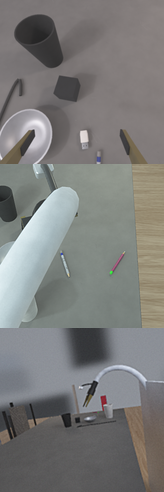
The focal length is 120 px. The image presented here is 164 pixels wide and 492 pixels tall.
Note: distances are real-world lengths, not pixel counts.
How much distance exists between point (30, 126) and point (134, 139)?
0.716 ft

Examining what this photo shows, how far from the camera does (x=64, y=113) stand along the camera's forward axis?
28.2 cm

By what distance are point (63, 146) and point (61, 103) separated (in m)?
0.089

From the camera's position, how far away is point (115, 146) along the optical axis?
0.243 meters

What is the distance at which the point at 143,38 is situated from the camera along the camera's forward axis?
33.2 cm

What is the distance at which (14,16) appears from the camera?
0.434 metres

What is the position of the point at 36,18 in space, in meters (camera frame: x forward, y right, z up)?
(0.269, -0.095, 0.134)

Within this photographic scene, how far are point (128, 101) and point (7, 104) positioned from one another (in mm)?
284

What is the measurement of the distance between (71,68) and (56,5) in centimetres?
25.6

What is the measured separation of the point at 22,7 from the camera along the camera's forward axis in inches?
17.59

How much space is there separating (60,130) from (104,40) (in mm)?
257

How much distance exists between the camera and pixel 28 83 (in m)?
0.325

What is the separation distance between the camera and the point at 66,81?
26.6 centimetres

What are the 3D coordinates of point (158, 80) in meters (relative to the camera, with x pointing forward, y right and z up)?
(0.281, 0.181, 0.003)

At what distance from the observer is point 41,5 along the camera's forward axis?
0.439 m

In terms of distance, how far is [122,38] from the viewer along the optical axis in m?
0.342

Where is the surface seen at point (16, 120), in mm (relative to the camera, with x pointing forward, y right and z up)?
(272, -137, -80)
